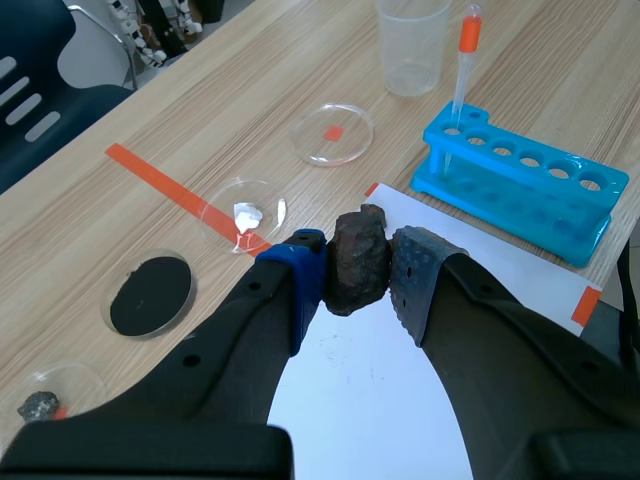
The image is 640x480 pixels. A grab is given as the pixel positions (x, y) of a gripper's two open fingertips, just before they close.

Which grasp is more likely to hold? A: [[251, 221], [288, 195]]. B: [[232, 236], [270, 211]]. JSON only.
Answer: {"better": "B", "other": "finger_hits_object"}

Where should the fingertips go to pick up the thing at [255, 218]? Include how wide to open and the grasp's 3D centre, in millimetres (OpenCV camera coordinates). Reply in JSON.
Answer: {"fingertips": [[226, 229], [269, 206]], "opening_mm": 48, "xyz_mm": [-76, -30, 396]}

